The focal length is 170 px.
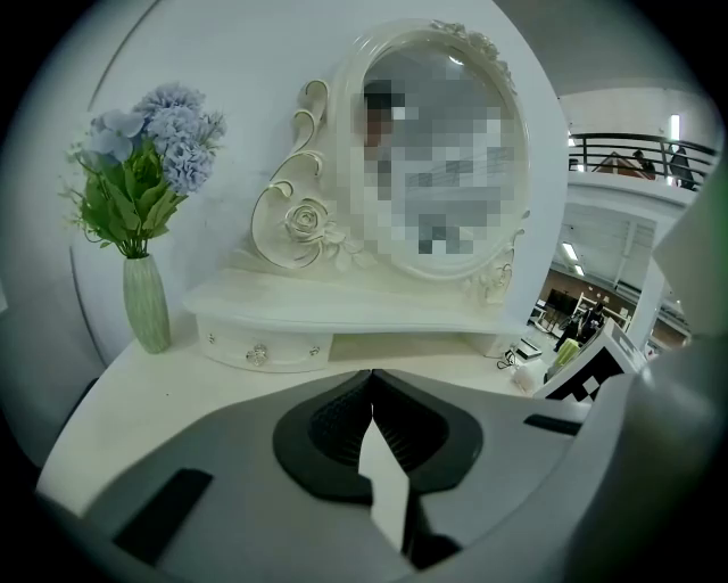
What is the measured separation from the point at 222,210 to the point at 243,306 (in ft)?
0.667

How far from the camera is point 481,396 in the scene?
0.066 metres

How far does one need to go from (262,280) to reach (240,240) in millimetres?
77

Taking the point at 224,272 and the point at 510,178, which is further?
the point at 510,178

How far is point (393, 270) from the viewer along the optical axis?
1.065 ft

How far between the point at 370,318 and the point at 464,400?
0.160m

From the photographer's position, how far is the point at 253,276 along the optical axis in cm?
24.0

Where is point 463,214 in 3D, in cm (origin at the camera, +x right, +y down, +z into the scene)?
(21.9, -16.8, 34.0)

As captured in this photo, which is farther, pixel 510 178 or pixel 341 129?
pixel 510 178

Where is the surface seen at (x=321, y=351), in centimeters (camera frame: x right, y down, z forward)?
(-5.8, 8.1, 21.1)

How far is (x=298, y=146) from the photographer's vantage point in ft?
0.667

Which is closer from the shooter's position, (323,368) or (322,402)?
(322,402)

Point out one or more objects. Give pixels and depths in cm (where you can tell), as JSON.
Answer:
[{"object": "ribbed green vase", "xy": [147, 304]}, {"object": "small drawer", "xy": [263, 346], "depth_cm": 17.5}]

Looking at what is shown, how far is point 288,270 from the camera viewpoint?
0.870ft

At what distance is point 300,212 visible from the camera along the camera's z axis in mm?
229

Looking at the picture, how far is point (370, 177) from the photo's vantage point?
0.243 meters

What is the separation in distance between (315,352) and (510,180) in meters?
0.627

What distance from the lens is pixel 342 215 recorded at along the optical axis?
264 mm
